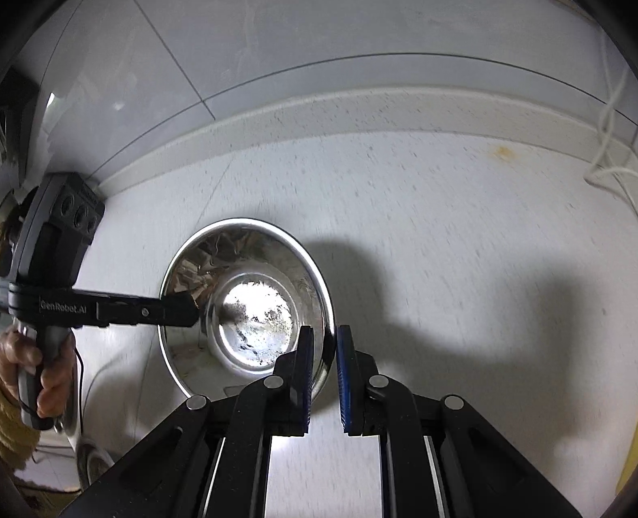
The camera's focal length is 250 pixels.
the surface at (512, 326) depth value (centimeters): 11.9
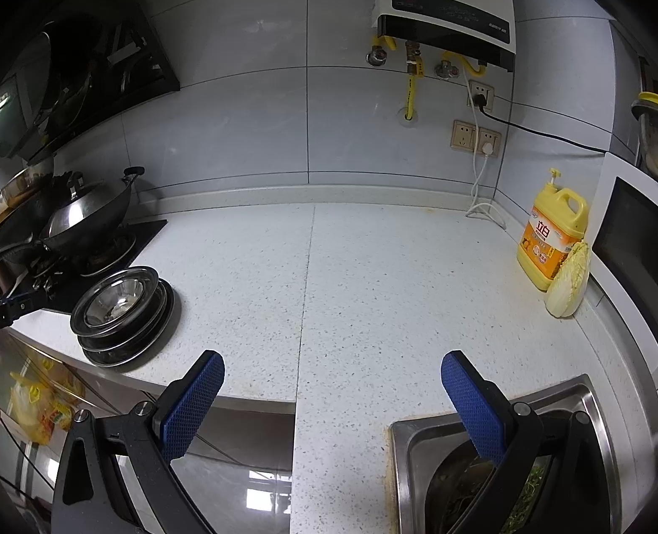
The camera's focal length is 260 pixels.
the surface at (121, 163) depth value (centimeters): 58.6
